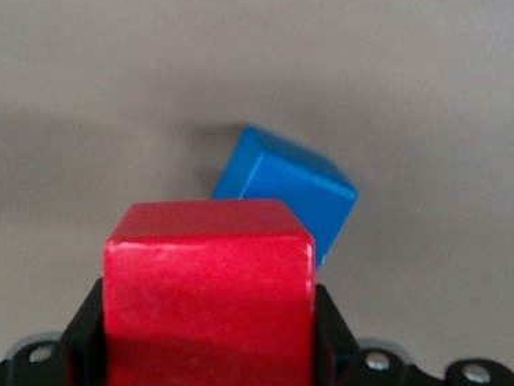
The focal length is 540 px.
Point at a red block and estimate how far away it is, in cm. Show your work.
Position in the image: (208, 302)
Edge pixels: (105, 323), (313, 316)
Apparent span = √((313 - 105)² + (323 - 316)²) = 208 px
Real span ≈ 4.9 cm
Depth = focal length · real span / apparent span = 540 · 4.9 / 208 = 12.7 cm
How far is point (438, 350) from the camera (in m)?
0.32
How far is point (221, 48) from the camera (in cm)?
26.2
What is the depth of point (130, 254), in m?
0.12
